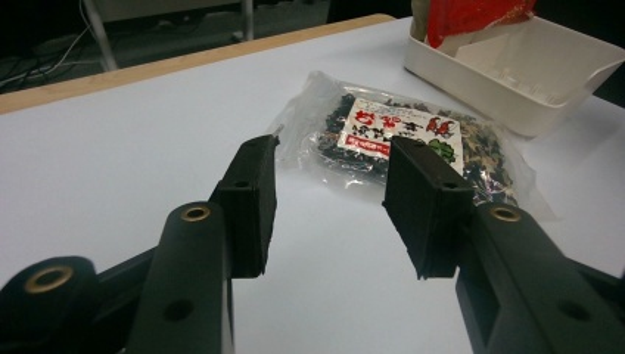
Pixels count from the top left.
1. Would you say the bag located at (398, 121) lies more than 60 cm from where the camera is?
No.
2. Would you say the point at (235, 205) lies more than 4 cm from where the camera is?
Yes.
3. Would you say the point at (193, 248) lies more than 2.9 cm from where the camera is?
Yes.
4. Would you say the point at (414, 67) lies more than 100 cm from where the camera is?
No.
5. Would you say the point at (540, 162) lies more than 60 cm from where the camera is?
No.
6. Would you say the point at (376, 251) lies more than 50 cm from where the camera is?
No.
